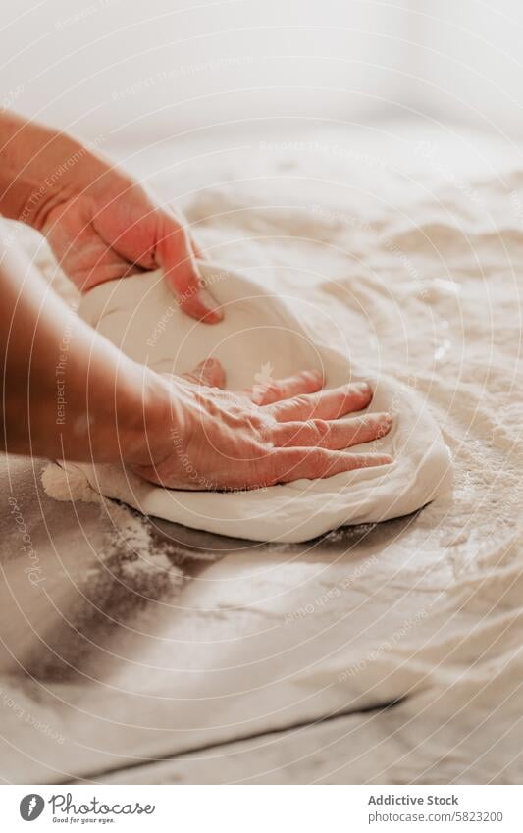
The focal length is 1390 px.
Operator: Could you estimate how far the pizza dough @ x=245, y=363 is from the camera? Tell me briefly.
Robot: Measured from the camera, the pizza dough @ x=245, y=363 is 96.9 centimetres away.
